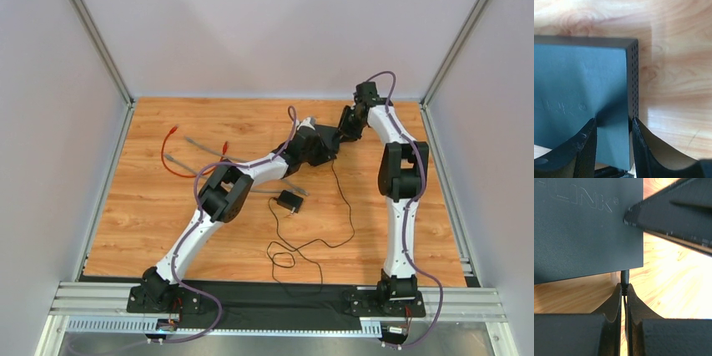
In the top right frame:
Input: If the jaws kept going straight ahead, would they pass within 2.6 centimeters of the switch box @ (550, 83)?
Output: No.
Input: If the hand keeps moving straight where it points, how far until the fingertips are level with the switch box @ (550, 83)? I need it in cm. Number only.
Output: 2.1
